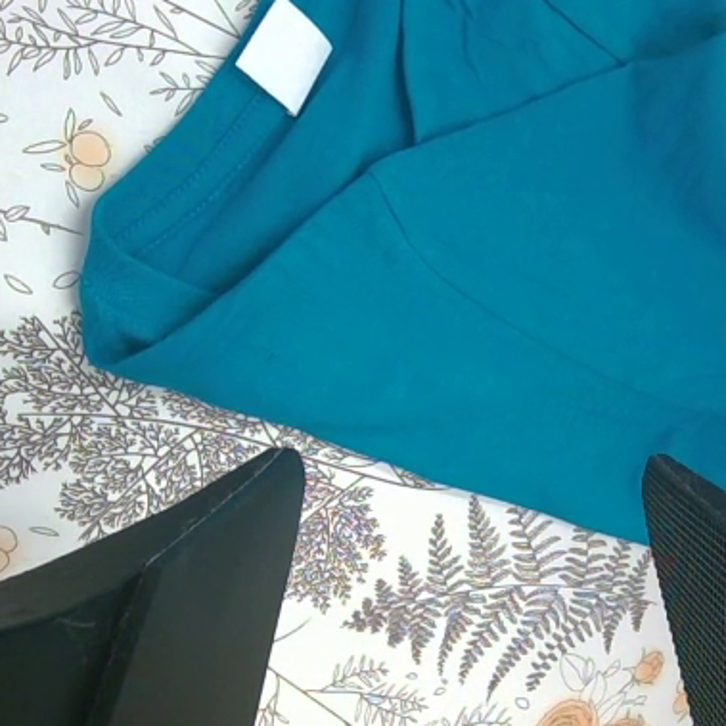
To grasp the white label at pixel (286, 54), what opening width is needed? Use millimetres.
23 millimetres or so.
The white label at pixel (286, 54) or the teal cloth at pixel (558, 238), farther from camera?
That's the teal cloth.
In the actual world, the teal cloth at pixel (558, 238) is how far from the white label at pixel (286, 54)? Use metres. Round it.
I'd say 0.12 metres.
